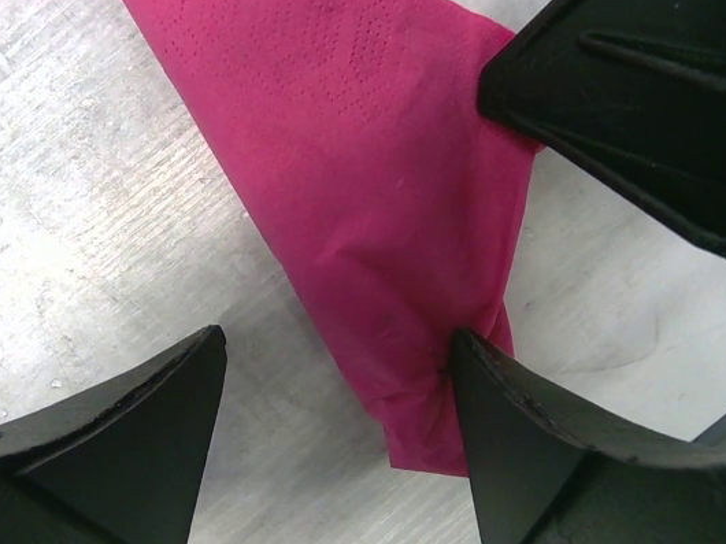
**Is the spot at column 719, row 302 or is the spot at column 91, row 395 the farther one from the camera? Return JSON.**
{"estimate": "spot at column 719, row 302"}

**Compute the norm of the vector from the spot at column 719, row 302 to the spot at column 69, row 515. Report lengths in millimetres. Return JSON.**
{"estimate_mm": 185}

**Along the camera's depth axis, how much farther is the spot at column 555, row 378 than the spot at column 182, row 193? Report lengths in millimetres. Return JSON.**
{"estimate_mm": 23}

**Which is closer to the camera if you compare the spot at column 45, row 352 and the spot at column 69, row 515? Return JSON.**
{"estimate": "spot at column 69, row 515"}

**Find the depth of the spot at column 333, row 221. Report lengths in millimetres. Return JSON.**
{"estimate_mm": 142}

